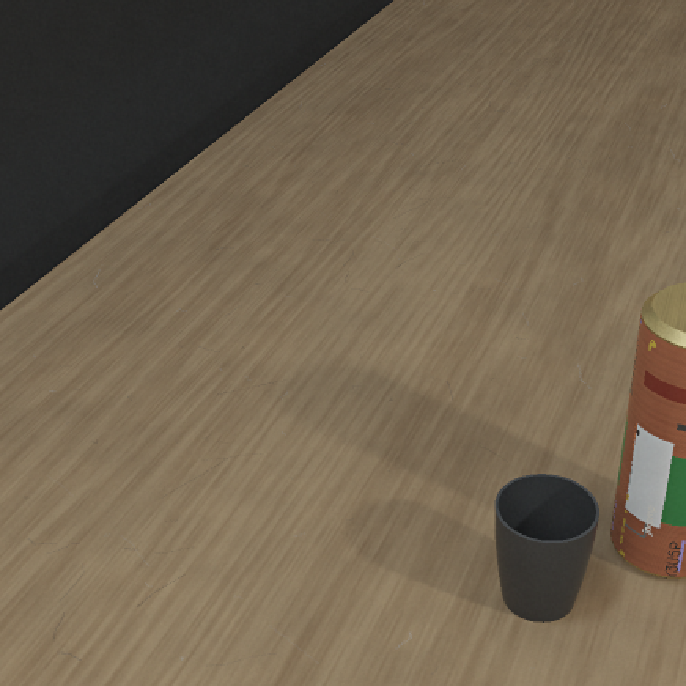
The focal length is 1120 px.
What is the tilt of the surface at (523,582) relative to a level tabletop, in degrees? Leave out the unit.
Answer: 83
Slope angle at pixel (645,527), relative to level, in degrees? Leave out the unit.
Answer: 90
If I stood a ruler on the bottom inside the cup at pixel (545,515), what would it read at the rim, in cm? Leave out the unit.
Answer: 5
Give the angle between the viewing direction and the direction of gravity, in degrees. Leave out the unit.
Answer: 57
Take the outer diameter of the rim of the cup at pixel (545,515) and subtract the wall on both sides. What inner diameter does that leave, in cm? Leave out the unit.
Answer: 4
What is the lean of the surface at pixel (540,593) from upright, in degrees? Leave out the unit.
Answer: 8
